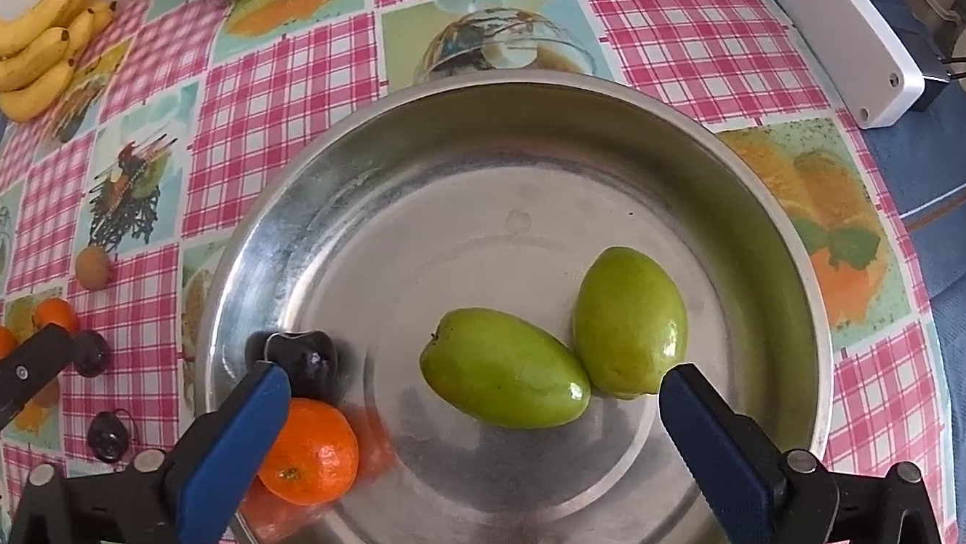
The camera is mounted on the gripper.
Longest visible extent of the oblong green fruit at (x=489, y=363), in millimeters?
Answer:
55 millimetres
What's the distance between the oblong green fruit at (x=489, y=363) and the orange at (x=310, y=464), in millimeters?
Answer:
71 millimetres
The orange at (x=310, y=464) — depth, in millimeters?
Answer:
129 millimetres
